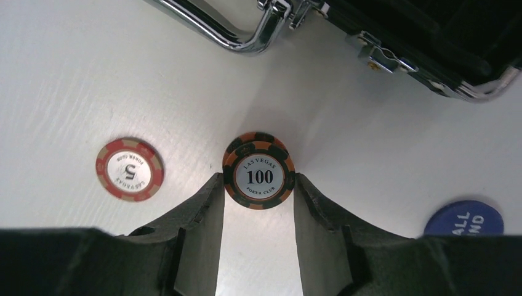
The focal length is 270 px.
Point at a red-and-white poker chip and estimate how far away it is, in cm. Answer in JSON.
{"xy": [129, 166], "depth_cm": 15.8}
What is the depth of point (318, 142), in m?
0.15
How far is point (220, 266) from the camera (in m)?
0.18
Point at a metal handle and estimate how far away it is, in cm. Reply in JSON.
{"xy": [240, 41], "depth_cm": 12.9}
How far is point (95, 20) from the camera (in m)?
0.14
